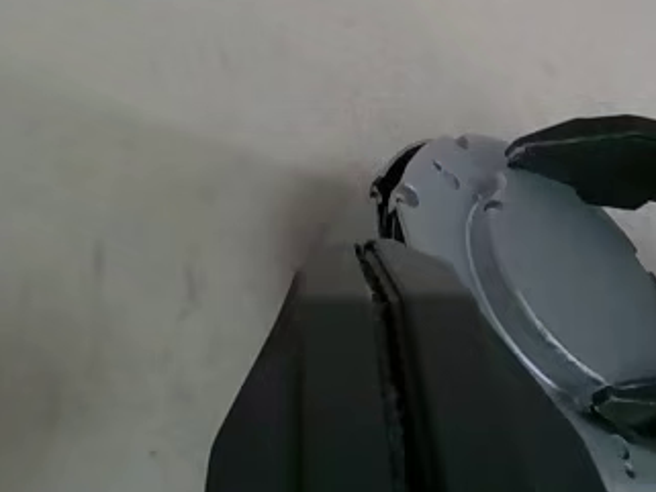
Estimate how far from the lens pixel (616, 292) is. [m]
0.195 m from the camera.
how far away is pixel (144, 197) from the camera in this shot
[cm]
It's about 19.0 cm away.
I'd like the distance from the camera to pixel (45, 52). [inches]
The depth is 7.8 in.
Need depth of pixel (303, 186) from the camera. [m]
The depth is 0.221 m.
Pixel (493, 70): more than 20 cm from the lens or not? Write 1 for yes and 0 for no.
1
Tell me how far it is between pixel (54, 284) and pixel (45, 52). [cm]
About 6.9 cm, straight-line.
